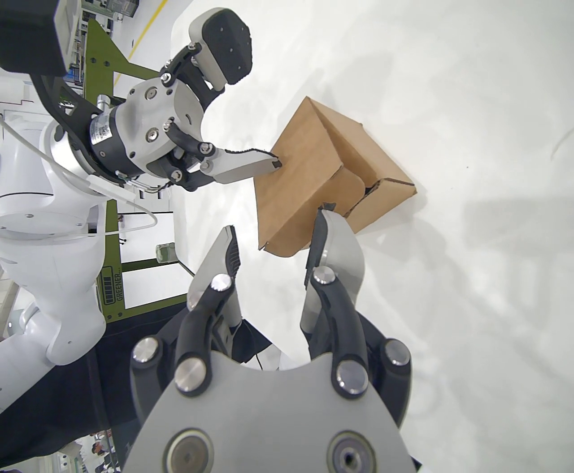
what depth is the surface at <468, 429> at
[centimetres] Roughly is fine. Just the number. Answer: 15
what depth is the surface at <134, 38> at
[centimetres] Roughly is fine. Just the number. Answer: 320
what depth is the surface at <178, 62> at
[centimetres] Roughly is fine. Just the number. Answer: 16
